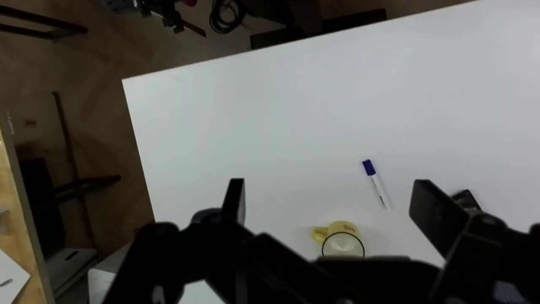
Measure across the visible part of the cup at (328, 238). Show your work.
Actual size ≈ 11.2 cm
Edges: (312, 238), (360, 239)
Size in the image = √((360 − 312)² + (239 − 238)²) = 48 px
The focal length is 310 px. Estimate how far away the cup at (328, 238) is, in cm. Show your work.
Depth = focal length × actual size ÷ size in the image = 310 × 11.2 ÷ 48 = 72.3 cm
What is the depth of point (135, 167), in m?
1.858
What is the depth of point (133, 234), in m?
1.944
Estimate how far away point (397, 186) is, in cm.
74.2
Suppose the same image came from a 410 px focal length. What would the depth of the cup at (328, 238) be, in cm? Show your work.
Depth = focal length × actual size ÷ size in the image = 410 × 11.2 ÷ 48 = 95.7 cm
